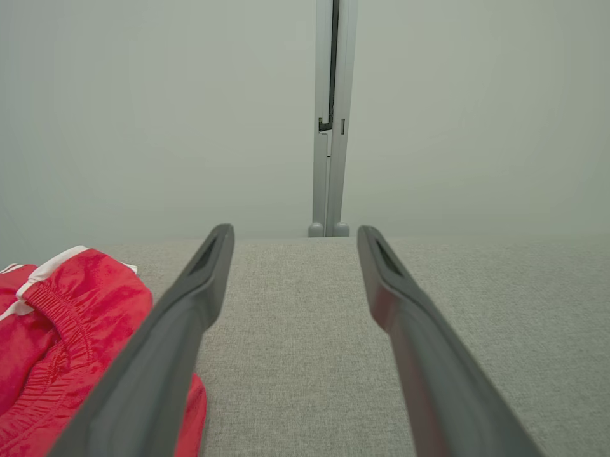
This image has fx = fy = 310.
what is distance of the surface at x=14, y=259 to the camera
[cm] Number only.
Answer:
75.3
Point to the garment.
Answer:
x=7, y=336
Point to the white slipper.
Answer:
Can't see any white slipper.
